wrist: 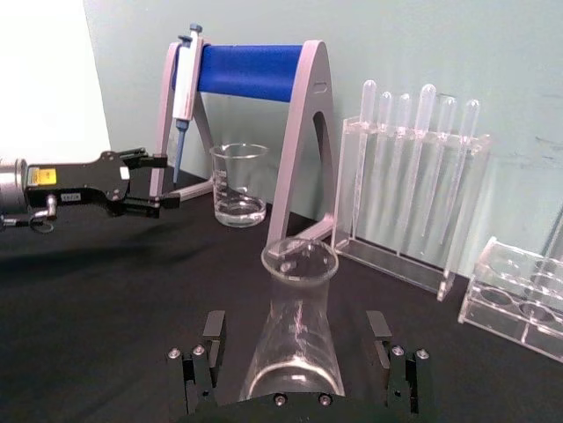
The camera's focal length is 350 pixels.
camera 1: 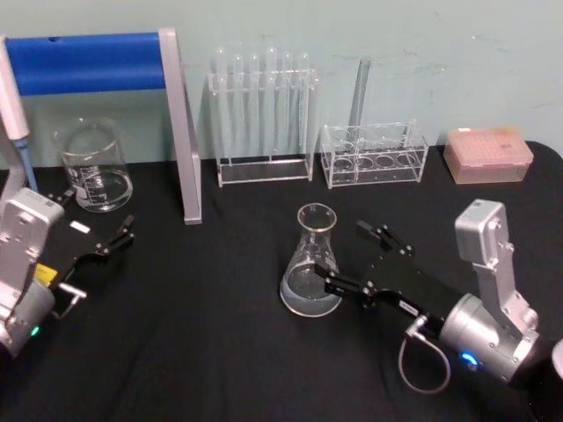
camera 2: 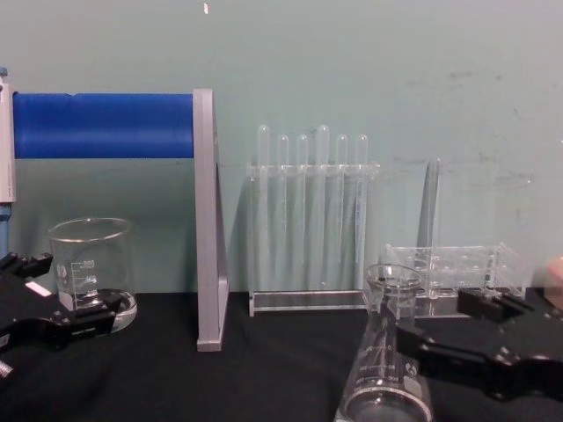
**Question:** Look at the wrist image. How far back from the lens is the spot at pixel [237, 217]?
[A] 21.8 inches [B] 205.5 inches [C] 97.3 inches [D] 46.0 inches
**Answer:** A

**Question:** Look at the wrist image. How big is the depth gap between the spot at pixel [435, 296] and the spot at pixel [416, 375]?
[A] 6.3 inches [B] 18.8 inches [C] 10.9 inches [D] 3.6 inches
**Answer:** C

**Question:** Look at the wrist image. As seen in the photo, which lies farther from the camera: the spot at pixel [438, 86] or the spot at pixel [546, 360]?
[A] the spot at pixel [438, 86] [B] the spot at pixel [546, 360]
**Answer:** A

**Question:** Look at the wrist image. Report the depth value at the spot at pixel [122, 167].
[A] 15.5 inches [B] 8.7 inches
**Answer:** A

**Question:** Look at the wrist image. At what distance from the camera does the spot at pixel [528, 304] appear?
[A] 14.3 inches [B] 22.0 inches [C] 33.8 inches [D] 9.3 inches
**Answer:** A

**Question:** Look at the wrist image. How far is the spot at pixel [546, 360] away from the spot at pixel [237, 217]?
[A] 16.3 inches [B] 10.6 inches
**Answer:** A

